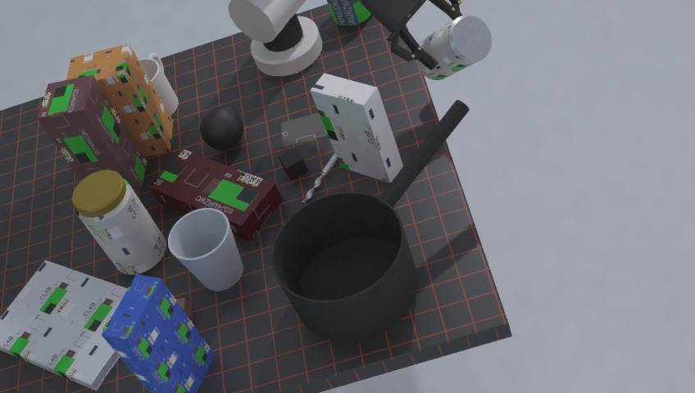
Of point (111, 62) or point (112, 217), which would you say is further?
point (111, 62)

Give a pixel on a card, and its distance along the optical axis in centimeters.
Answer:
[302,129], 147.9 centimeters

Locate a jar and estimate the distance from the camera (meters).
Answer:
(119, 222), 1.293 meters

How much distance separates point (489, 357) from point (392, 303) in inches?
38.10

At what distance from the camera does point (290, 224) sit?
48.96 inches

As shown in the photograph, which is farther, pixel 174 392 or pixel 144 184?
pixel 144 184

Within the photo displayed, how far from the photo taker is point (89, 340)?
1.303m

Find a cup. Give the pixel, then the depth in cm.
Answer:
[202, 240], 132.9 cm

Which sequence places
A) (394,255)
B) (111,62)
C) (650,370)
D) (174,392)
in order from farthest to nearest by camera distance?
1. (650,370)
2. (111,62)
3. (394,255)
4. (174,392)

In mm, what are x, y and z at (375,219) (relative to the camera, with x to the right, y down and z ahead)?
(37, 31, 1267)

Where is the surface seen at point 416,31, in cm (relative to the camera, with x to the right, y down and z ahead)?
(20.3, -48.5, 284.4)

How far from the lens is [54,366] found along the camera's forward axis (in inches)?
50.78

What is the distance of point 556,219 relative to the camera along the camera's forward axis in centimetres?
227.9

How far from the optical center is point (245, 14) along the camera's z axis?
4.915 ft

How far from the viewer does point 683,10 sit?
2.611 meters

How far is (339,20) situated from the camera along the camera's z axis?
5.256ft

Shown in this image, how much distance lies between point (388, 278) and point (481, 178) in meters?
1.310

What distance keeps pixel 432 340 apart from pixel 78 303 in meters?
0.509

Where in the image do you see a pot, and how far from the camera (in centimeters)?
(355,253), 129.4 centimeters

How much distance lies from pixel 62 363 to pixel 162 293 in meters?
0.254

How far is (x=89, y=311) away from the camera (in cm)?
133.6
